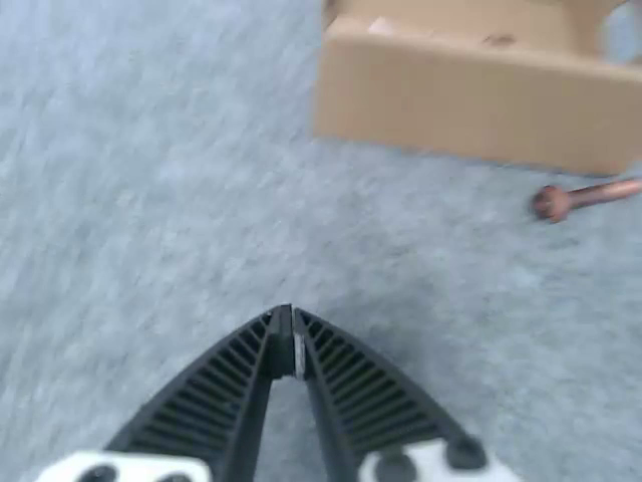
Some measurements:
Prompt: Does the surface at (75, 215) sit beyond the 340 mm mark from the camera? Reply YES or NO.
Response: NO

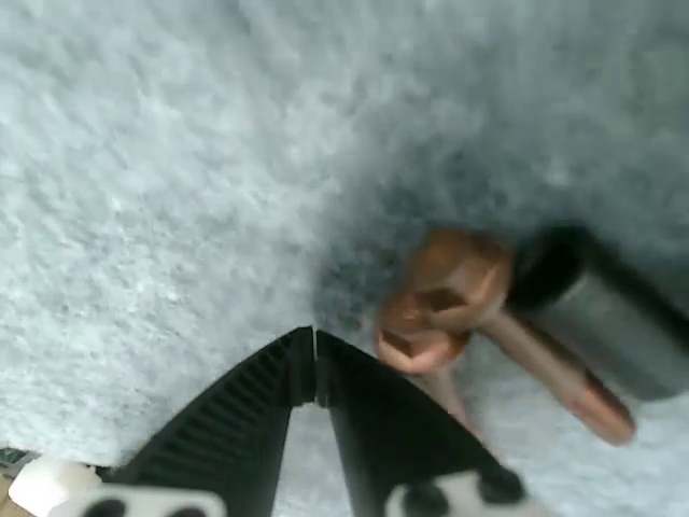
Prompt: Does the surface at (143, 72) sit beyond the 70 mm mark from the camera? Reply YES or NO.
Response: YES

